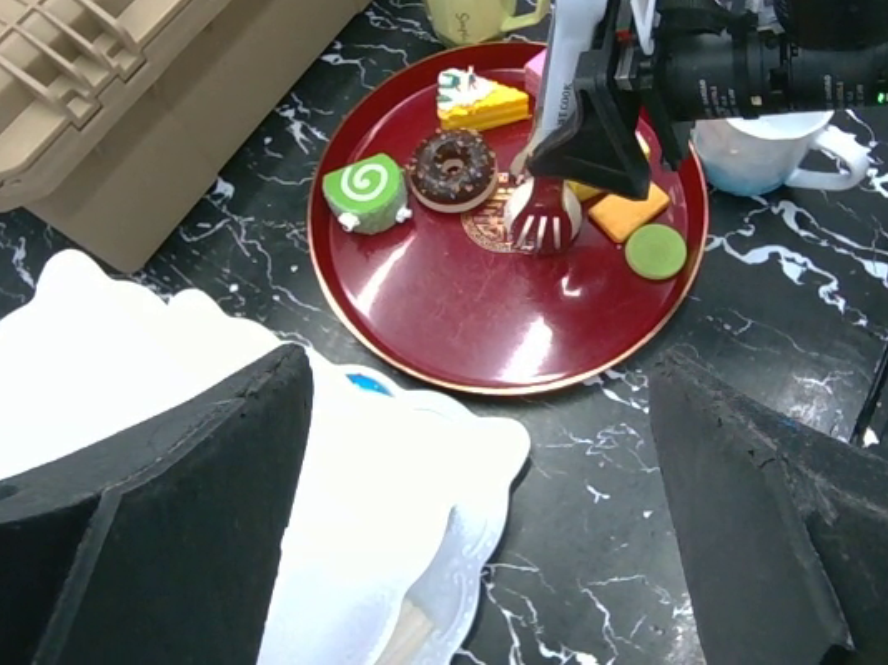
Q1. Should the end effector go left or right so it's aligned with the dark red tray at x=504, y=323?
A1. Right

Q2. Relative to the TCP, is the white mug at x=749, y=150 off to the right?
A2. Yes

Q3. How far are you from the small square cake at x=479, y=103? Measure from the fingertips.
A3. 44.7 centimeters

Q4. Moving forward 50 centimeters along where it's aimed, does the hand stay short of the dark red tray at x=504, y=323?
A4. No

